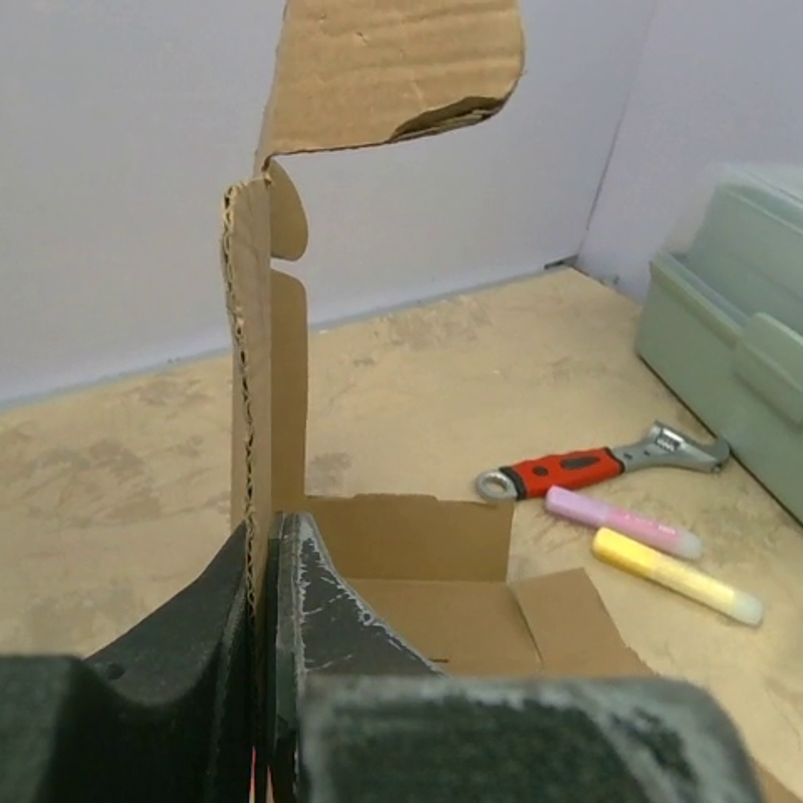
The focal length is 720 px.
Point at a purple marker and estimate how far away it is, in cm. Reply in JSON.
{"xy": [678, 542], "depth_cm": 54.4}
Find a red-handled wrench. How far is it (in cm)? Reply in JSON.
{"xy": [574, 469], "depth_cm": 59.8}
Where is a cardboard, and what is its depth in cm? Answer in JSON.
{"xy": [397, 67], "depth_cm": 12.7}
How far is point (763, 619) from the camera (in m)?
0.51
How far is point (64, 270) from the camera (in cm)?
62.2
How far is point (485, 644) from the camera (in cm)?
44.6
